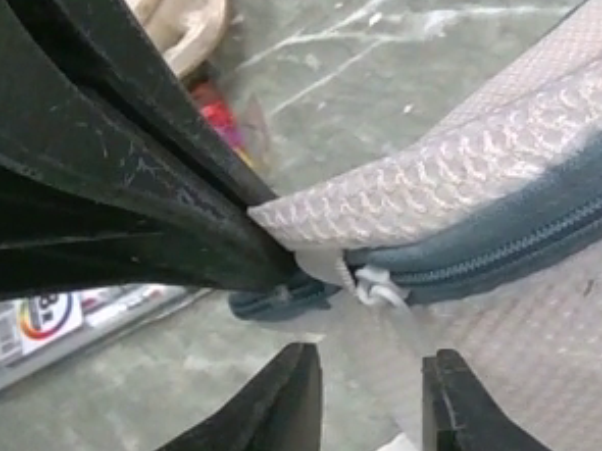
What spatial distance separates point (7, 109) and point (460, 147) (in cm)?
6.5

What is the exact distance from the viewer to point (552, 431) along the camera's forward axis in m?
0.162

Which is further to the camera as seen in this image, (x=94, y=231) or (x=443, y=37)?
(x=443, y=37)

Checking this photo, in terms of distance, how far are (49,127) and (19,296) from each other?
0.057 m

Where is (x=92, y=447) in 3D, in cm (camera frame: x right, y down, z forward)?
(-8.0, 8.7, 35.4)

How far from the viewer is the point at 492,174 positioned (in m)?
0.133

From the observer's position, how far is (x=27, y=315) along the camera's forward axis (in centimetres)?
37.5

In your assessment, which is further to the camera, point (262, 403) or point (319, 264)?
point (319, 264)

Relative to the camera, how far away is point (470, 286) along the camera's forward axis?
13.9cm

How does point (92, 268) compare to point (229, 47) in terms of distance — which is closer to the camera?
point (92, 268)

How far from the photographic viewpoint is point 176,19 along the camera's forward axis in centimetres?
38.7

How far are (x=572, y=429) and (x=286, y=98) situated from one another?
24.7 centimetres

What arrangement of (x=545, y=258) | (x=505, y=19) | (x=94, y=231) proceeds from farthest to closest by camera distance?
1. (x=505, y=19)
2. (x=94, y=231)
3. (x=545, y=258)

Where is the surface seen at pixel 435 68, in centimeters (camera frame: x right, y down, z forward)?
(5.6, -6.4, 36.0)

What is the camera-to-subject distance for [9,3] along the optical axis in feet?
0.407

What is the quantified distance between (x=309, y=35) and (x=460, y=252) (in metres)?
0.270

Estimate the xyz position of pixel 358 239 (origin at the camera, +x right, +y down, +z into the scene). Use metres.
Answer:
(0.010, 0.002, 0.148)

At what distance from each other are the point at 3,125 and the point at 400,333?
78mm

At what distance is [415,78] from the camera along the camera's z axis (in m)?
0.362

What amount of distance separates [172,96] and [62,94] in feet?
0.088

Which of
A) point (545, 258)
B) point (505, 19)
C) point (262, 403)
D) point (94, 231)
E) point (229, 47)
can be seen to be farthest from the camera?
point (229, 47)

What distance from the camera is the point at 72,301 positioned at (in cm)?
36.9

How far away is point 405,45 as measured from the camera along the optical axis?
370 millimetres
